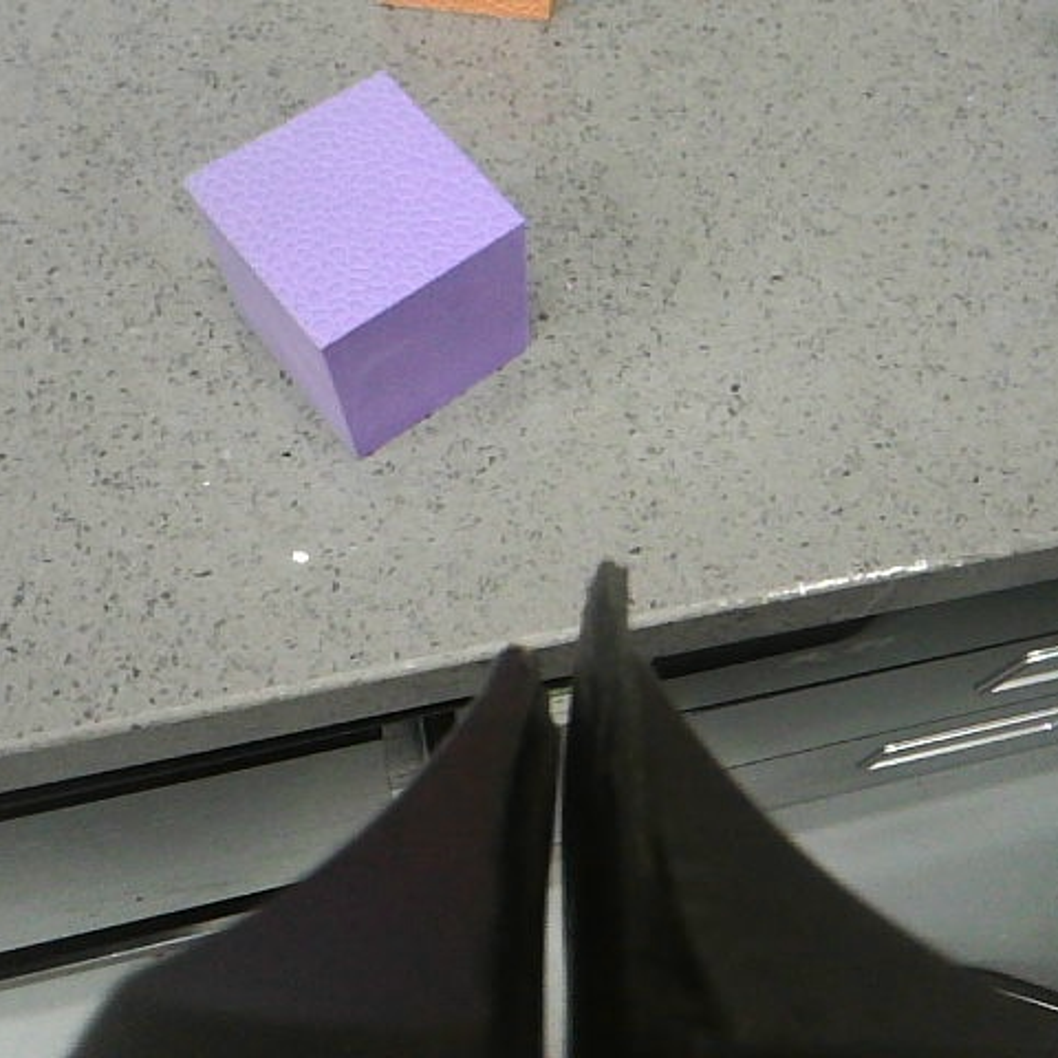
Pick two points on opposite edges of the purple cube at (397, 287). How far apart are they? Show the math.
Physical span: about 8.1 cm
Opposite edges: (287, 123), (464, 388)
Span in the image = sqrt((464 - 287)^2 + (388 - 123)^2) = 319 px
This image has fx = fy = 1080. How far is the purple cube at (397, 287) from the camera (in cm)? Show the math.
Distance from the camera = focal length * physical span / span in the image = 1080 * 8.1 / 319 = 27.4 cm
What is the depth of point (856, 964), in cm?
6.4
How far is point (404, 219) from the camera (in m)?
0.259
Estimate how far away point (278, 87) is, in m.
0.351
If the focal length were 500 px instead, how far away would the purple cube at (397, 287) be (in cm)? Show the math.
Distance from the camera = focal length * physical span / span in the image = 500 * 8.1 / 319 = 12.7 cm
